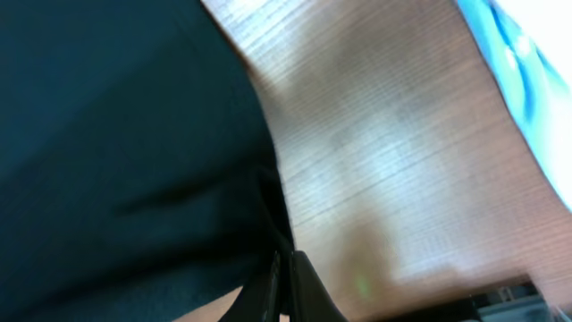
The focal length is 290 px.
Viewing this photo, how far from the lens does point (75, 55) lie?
17.6 centimetres

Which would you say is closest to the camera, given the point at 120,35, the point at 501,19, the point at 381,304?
the point at 501,19

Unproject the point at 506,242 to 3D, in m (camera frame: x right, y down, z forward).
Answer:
(0.180, 0.067, 0.231)

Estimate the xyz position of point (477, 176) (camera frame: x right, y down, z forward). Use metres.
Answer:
(0.137, 0.012, 0.203)

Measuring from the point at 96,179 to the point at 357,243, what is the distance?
21.4 cm

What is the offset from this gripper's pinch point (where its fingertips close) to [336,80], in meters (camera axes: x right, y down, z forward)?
(0.033, -0.084, 0.082)

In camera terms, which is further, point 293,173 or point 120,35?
point 293,173

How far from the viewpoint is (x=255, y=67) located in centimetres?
17.7

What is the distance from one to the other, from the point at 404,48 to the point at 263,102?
0.09 meters

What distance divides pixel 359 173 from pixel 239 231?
10.2 centimetres

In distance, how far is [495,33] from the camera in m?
0.15

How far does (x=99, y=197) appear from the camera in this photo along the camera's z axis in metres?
0.22

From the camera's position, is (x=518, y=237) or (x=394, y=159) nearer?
(x=394, y=159)

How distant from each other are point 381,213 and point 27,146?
0.27 metres

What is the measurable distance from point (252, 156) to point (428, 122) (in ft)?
0.39

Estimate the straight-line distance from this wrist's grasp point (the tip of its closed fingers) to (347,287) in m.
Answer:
0.21

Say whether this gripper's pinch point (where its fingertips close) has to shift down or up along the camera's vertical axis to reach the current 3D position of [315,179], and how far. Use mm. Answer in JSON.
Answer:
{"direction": "up", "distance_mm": 20}

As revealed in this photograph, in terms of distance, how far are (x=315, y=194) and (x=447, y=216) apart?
0.10m

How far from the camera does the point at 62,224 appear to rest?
23.5 cm

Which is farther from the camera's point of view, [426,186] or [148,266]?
[148,266]

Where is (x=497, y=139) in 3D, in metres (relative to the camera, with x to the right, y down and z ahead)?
(0.139, -0.014, 0.187)

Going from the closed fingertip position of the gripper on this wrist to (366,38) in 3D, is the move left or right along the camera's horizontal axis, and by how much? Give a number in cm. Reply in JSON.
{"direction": "right", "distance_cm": 4.7}

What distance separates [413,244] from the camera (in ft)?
0.79

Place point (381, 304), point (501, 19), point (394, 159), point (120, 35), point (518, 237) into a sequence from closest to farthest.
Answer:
point (501, 19) < point (120, 35) < point (394, 159) < point (518, 237) < point (381, 304)

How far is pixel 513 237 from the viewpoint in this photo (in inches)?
8.97

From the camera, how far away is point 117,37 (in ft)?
0.55

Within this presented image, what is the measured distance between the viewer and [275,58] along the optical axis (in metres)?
0.17
